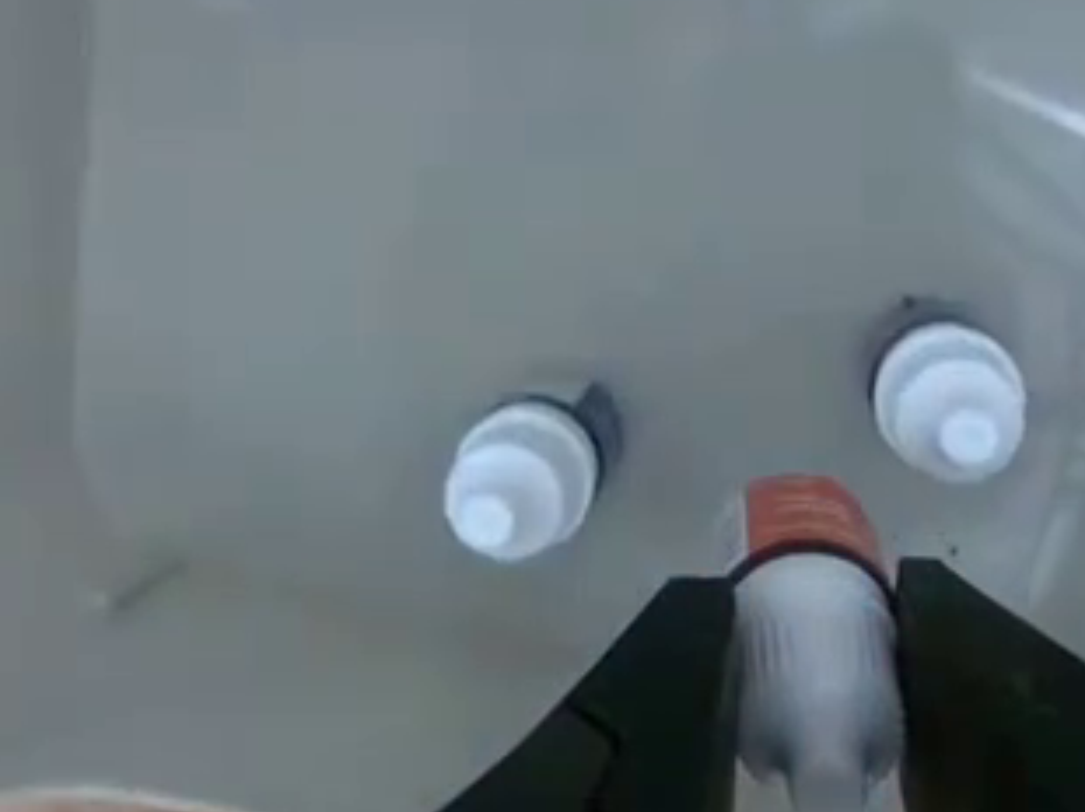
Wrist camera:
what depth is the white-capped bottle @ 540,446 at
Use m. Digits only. 0.16
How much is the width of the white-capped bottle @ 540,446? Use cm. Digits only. 2
